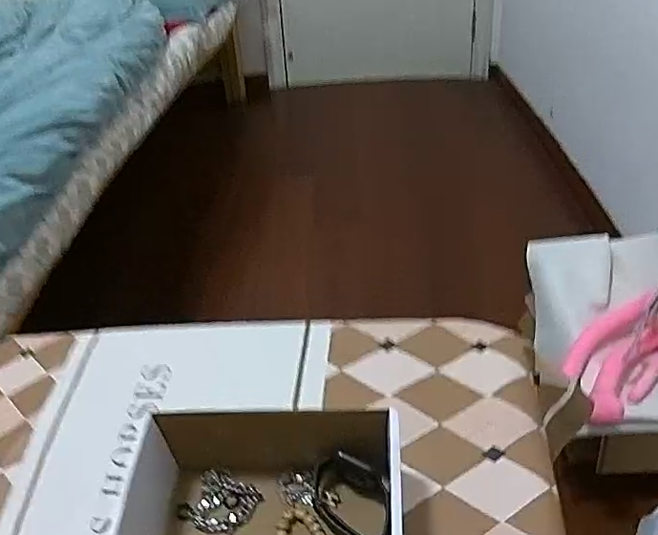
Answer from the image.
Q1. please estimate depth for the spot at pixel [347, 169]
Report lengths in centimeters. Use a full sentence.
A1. The photo places the spot at pixel [347, 169] at a depth of 183 centimeters.

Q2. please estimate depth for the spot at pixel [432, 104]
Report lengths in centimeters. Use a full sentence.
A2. The photo places the spot at pixel [432, 104] at a depth of 226 centimeters.

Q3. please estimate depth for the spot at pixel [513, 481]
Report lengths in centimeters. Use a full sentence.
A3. The photo places the spot at pixel [513, 481] at a depth of 40 centimeters.

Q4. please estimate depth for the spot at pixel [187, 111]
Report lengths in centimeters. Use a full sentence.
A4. The photo places the spot at pixel [187, 111] at a depth of 243 centimeters.

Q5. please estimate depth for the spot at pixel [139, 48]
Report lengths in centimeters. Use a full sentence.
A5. The photo places the spot at pixel [139, 48] at a depth of 128 centimeters.

